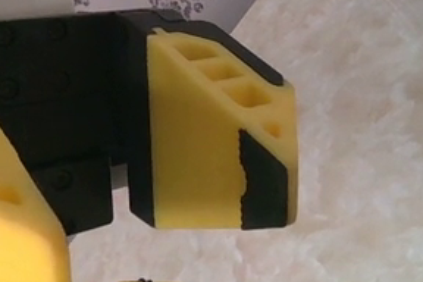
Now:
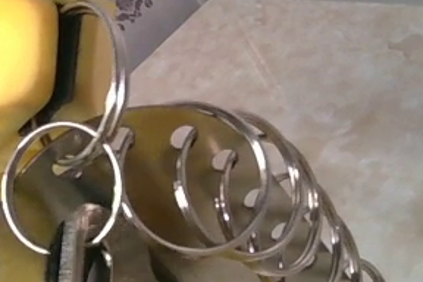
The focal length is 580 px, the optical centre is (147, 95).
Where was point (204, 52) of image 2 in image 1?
out of view
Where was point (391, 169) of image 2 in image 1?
out of view
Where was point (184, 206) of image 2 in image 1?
out of view
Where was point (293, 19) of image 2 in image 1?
out of view
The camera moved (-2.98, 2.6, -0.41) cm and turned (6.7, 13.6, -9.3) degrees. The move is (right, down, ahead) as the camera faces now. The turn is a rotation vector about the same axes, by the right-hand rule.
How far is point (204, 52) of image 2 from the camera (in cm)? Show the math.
Match in image 1: out of view, so can't triangulate
Depth by eye: about 73.4 cm
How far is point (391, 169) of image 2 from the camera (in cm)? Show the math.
Match in image 1: out of view, so can't triangulate
Depth by eye: about 43.2 cm
